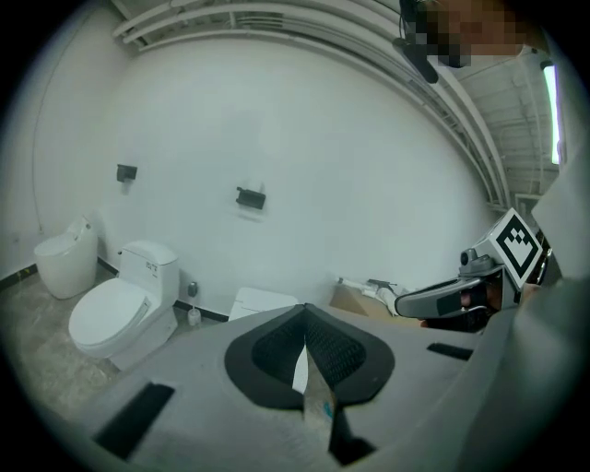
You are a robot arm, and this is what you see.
depth at the lid at (x=263, y=303)	0.77 m.
depth at pixel (x=389, y=144)	0.90 m.
depth at pixel (x=253, y=280)	0.96 m.
depth at pixel (x=238, y=208)	0.85 m.
